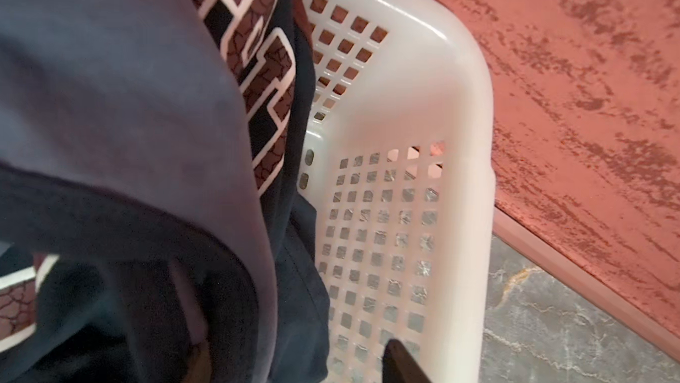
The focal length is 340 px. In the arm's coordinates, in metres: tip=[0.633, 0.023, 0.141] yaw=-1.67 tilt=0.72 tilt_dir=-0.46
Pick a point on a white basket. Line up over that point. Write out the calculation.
White basket: at (443, 129)
Where the gripper would land: (233, 296)
Gap right in the image ≈ 0.081 m
Gap up in the image ≈ 0.077 m
Image right, in the arm's axes = (cos(yaw), sin(yaw)) = (cos(-1.67), sin(-1.67)) = (-0.099, -0.995)
Image up, in the arm's axes = (-sin(yaw), cos(yaw)) = (0.995, -0.099)
Move = gap right × image right + gap up × image up = 0.081 × (-0.099, -0.995) + 0.077 × (0.995, -0.099) = (0.069, -0.088) m
Goal = tip + move = (0.633, 0.023) + (0.069, -0.088) = (0.702, -0.065) m
Length of the move = √(0.069² + (-0.088)²) = 0.112 m
Lined up before the move (within 0.02 m)? 0.112 ≥ 0.02, so no
